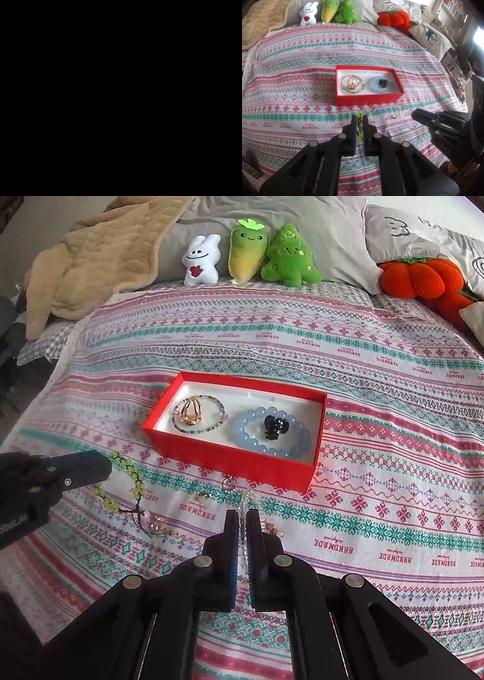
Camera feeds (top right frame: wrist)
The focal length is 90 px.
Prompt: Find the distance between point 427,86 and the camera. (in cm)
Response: 36.4 centimeters.

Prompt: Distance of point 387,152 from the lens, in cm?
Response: 5.5 centimeters.

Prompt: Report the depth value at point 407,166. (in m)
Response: 0.042 meters.

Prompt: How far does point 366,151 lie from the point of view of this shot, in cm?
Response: 6.5 centimeters.

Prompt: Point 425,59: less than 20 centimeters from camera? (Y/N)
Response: N.

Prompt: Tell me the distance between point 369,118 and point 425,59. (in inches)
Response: 19.0 inches.

